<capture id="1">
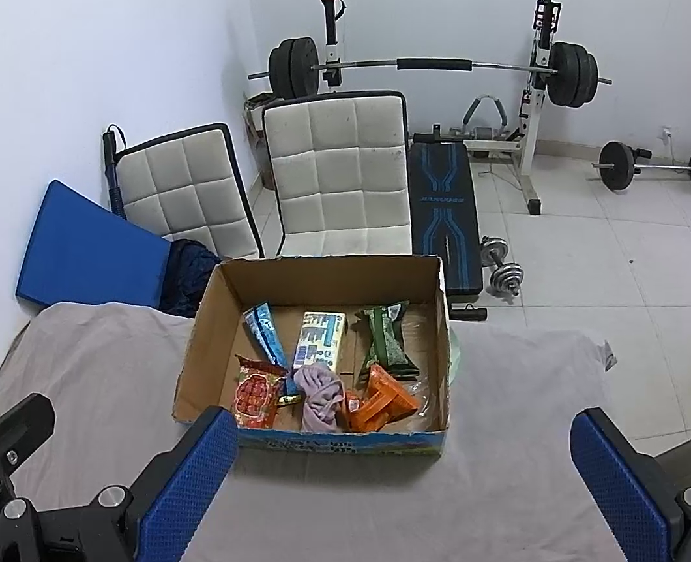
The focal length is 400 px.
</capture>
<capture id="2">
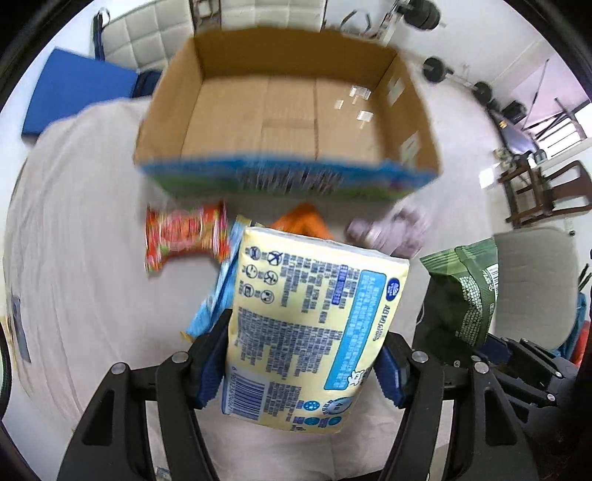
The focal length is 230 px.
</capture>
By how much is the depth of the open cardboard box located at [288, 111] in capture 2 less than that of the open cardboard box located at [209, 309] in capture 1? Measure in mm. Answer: 247 mm
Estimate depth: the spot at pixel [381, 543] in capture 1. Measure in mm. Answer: 397 mm
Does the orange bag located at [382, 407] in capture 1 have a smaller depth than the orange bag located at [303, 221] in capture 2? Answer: No
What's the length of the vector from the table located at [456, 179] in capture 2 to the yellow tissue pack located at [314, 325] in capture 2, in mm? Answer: 426 mm
